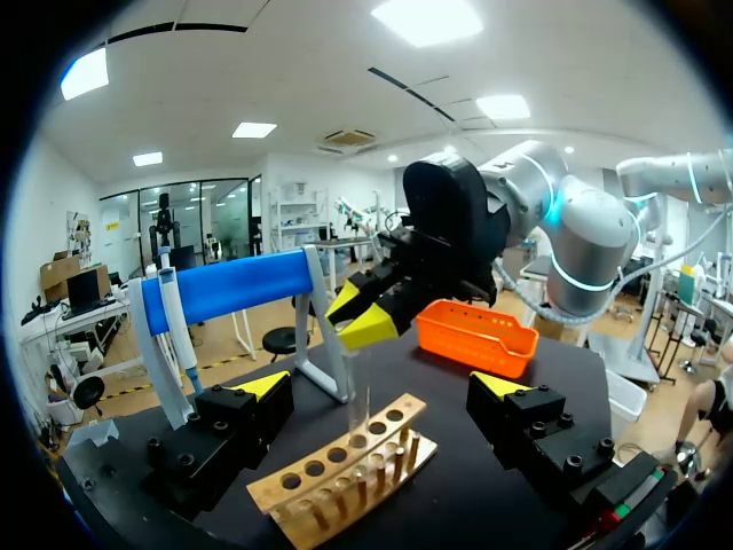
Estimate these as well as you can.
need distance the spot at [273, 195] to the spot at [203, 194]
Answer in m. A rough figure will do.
1.9
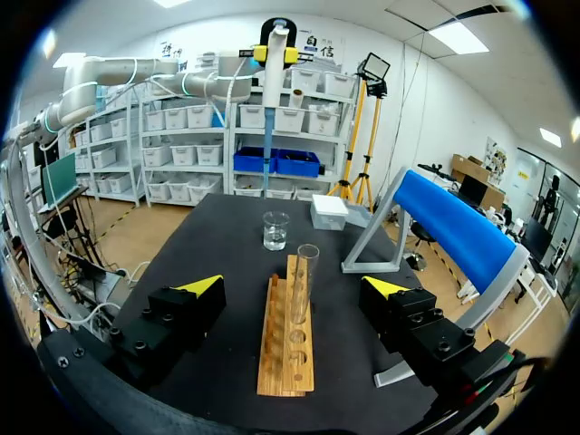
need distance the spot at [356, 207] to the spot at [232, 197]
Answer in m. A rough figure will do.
0.5
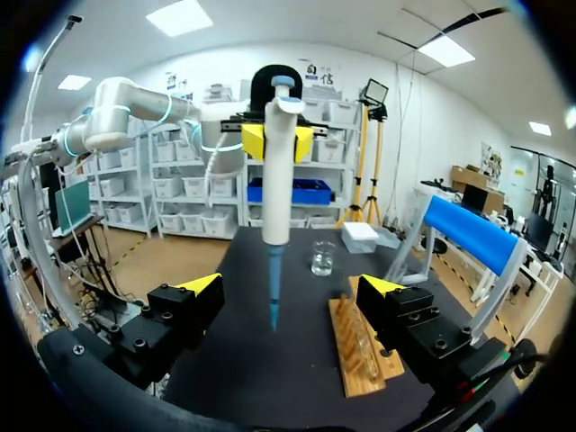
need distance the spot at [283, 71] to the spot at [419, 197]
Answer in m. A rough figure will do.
3.1
